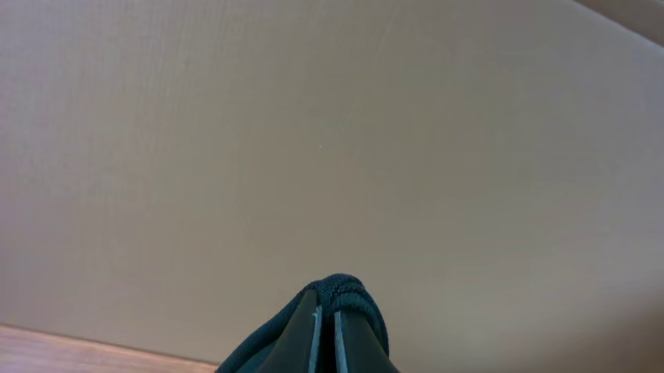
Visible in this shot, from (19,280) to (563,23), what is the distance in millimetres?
819

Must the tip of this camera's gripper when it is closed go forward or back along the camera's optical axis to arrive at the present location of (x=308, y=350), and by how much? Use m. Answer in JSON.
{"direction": "back", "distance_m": 0.033}

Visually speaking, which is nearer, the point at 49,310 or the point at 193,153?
the point at 193,153

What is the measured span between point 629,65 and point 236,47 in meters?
0.427

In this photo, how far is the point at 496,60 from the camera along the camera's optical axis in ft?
1.191

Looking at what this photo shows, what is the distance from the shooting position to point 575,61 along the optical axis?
14.19 inches

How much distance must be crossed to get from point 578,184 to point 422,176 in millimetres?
206

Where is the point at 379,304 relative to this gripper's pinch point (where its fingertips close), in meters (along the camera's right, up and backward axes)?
(0.078, -0.160, -0.462)

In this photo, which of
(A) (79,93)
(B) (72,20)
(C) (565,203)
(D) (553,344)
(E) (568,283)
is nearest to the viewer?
(B) (72,20)

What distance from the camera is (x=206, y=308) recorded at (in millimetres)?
563

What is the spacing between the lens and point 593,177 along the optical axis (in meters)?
0.431

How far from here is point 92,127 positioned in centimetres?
40.4

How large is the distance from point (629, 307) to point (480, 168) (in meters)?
0.400

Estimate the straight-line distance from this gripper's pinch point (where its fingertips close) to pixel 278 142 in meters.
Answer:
0.338

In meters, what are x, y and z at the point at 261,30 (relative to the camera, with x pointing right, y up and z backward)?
(-0.075, 0.166, -0.353)

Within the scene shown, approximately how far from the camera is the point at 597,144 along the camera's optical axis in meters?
0.408

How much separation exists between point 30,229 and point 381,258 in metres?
0.510

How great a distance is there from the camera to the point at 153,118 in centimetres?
39.9

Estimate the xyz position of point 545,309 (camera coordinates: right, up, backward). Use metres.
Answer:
(0.357, -0.205, -0.561)

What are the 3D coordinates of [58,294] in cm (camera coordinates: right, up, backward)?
(-44.7, -17.5, -54.2)

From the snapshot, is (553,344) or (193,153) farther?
(553,344)

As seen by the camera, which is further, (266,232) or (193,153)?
(266,232)

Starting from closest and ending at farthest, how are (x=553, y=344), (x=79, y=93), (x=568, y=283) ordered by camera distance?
(x=79, y=93)
(x=568, y=283)
(x=553, y=344)

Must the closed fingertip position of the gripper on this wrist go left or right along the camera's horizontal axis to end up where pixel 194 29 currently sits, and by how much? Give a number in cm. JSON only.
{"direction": "left", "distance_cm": 14.5}

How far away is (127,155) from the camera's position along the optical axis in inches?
16.66

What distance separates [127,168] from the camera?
0.431 metres

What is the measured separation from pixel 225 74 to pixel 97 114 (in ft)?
0.548
